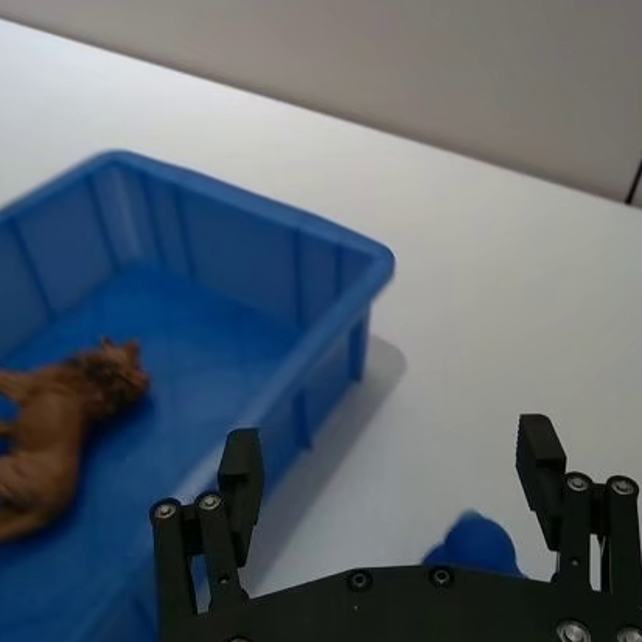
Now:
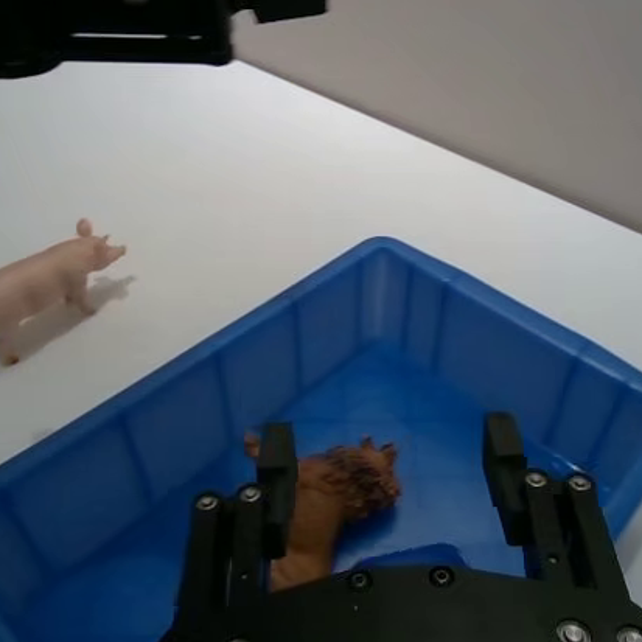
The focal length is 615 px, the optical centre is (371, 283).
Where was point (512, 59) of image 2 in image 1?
out of view
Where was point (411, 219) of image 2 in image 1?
[177, 150]
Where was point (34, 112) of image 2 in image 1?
out of view
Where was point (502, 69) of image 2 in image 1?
out of view
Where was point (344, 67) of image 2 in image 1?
[100, 11]
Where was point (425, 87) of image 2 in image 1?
[183, 22]
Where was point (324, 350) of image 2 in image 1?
[69, 272]
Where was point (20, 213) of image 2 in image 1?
out of view
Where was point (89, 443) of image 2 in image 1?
out of view
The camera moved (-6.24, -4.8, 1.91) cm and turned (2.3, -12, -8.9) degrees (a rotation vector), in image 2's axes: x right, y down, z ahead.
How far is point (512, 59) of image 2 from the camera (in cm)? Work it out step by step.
Match in image 1: out of view, so can't triangulate
Depth by eye ≈ 48.5 cm
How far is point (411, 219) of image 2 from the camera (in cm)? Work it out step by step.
Match in image 1: (177, 150)
Lens distortion: small
Without the rotation = (177, 150) rotated by (-2.3, 12, 8.9) degrees = (332, 163)
Parallax in x = 332 − 411 = -79 px
Pixels from centre = 332 − 371 = -39 px
Depth = (focal length × move right − pixels from centre × move ahead) / parallax = (615 × (-6.24) − (-39) × 1.91) / (-79) = (-3837.6 − (-74.49)) / (-79) = -3763.11 / (-79) = 47.6 cm
